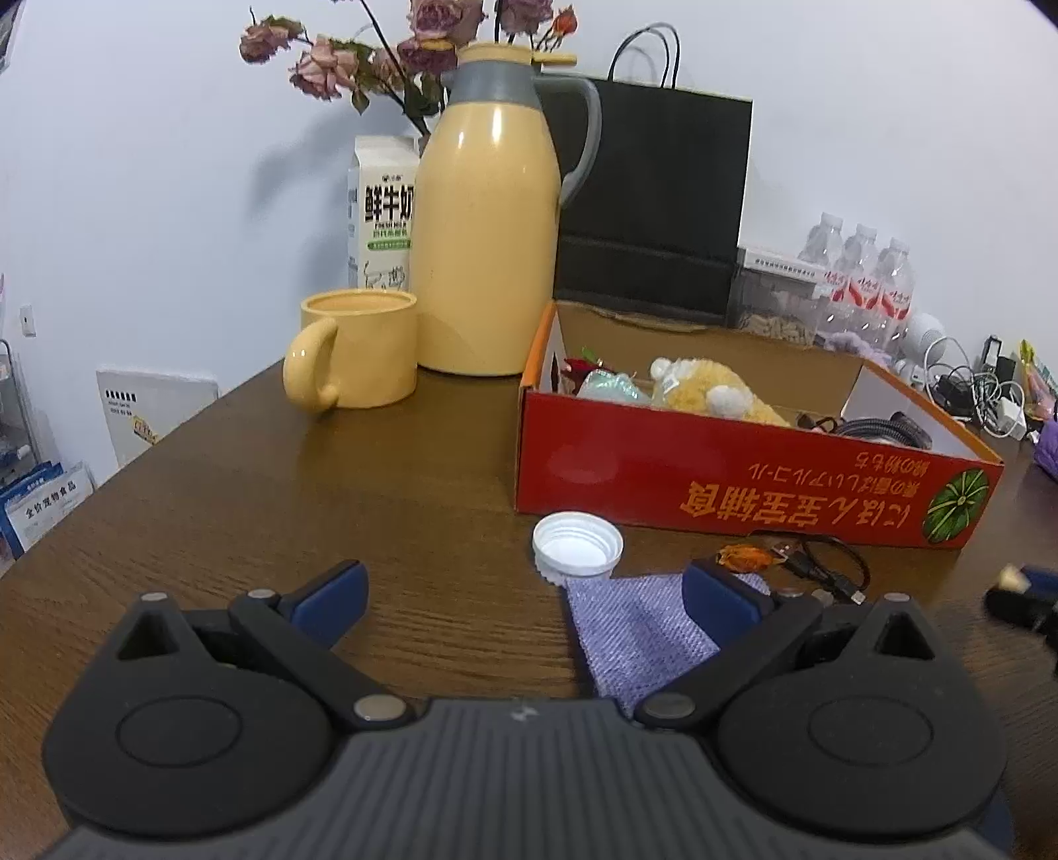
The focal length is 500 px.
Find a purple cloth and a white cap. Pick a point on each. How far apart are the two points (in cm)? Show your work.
Purple cloth: pixel (635, 629), depth ≈ 17.5 cm
White cap: pixel (577, 544), depth ≈ 21.4 cm
Offset in the image plane ≈ 3.2 cm
Depth offset = 21.4 - 17.5 = 3.9 cm
Straight-line distance = √(offset in the image plane² + depth offset²) = √(3.2² + 3.9²) = 5.0 cm
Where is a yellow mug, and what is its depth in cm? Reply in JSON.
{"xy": [354, 358], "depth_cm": 34.0}
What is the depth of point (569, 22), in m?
0.323
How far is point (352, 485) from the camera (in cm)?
27.0
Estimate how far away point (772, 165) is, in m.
0.530
